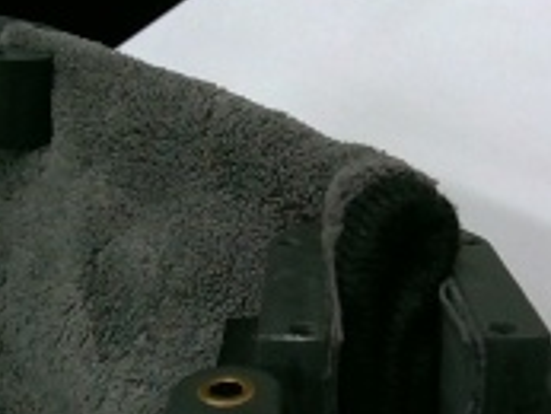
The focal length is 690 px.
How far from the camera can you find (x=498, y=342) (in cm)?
7.3

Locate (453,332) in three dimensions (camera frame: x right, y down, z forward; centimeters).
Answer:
(2.2, 1.5, 8.2)

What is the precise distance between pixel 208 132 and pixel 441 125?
0.635 ft

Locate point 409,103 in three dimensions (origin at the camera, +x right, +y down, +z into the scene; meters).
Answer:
(0.065, -0.050, 0.334)

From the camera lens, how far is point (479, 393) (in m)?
0.074

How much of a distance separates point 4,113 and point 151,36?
13.34 inches

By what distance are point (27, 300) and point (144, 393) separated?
4.7cm

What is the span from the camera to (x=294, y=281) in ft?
0.287

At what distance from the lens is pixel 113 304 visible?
0.155 m

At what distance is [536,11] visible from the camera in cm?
34.9

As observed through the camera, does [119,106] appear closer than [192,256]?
No

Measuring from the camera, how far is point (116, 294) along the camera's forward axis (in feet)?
0.511

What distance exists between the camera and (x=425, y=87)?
33.8 cm

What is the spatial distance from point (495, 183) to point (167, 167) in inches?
6.54

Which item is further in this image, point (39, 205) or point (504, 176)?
point (504, 176)

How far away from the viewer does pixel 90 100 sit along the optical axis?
0.547 feet

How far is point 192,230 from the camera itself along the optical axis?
0.143 m

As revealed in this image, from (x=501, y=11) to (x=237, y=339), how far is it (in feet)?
1.066

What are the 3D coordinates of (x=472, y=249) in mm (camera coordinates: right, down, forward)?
(29, 6, 100)

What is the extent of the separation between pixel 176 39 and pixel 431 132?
0.223m

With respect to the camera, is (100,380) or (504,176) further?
(504,176)

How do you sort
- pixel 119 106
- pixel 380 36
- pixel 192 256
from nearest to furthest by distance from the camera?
pixel 192 256, pixel 119 106, pixel 380 36

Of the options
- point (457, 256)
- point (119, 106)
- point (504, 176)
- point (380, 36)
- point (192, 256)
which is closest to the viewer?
point (457, 256)
